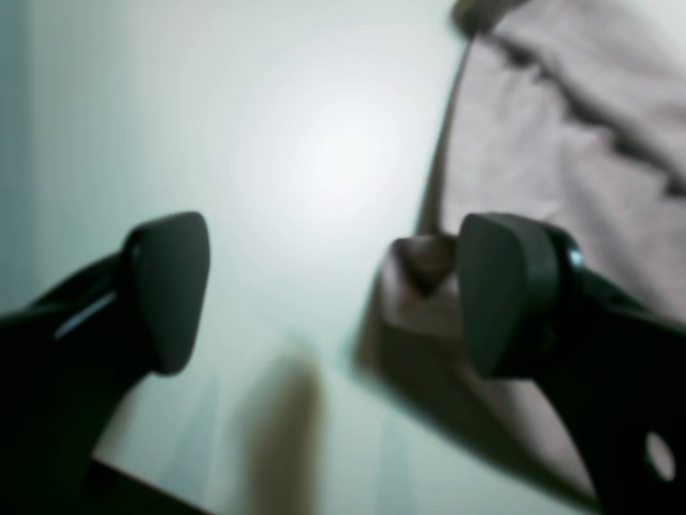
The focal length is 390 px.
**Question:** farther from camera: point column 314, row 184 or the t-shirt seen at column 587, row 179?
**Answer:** t-shirt seen at column 587, row 179

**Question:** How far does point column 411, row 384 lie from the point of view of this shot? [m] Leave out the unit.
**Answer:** 0.200

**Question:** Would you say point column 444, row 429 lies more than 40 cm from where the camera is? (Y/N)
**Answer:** N.

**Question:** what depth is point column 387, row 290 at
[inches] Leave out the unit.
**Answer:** 8.1

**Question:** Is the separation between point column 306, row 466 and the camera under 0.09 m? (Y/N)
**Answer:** N.

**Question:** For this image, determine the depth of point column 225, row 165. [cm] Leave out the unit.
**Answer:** 19.9

